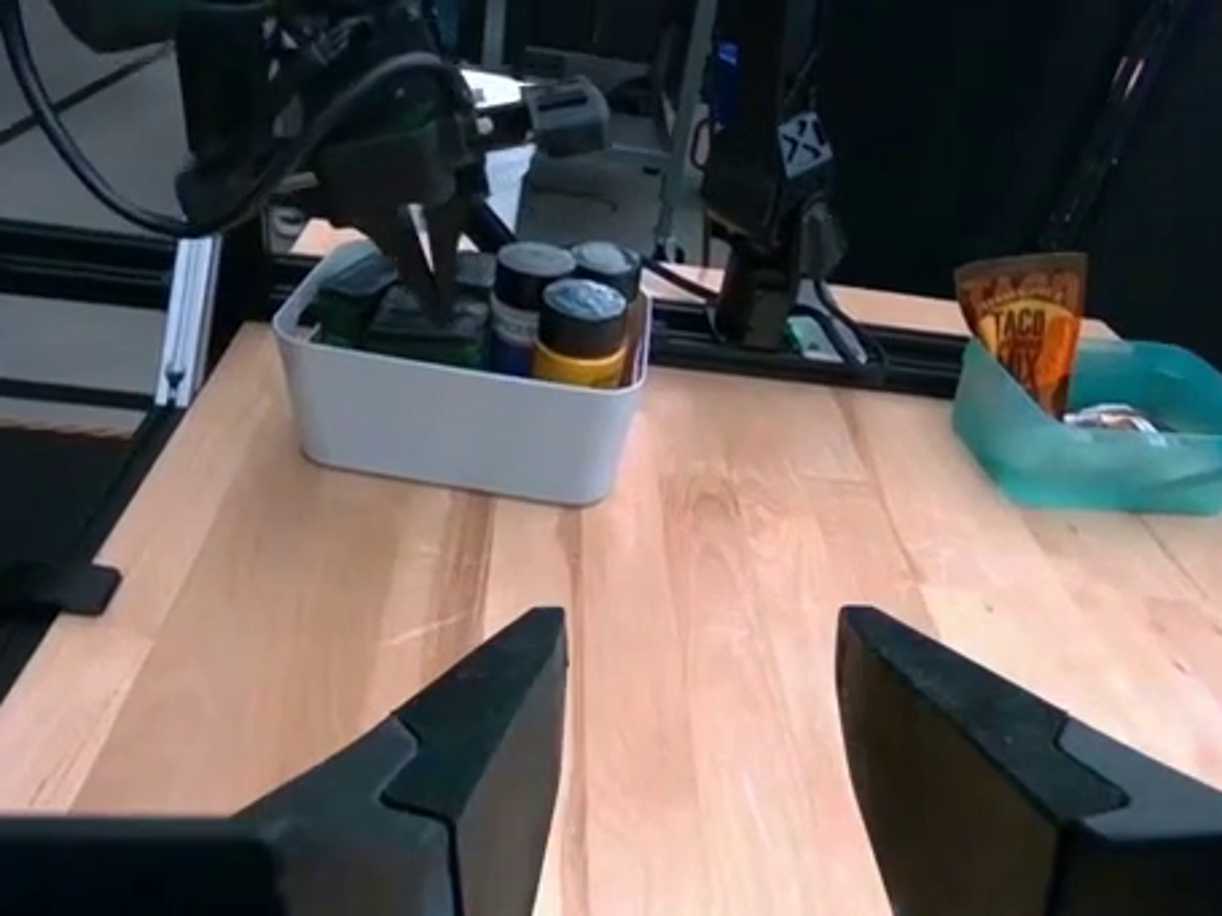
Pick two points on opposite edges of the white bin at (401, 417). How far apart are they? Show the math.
Actual size ≈ 17.9 cm
Edge pixels: (283, 358), (636, 408)
Size in the image = √((636 − 283)² + (408 − 358)²) = 357 px
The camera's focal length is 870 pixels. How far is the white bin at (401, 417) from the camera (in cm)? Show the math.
Depth = focal length × actual size / size in the image = 870 × 17.9 / 357 = 43.6 cm
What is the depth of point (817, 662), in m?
0.422
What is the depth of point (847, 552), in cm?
49.4
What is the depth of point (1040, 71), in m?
1.180
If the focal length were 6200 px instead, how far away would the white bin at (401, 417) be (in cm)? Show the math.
Depth = focal length × actual size / size in the image = 6200 × 17.9 / 357 = 310.9 cm
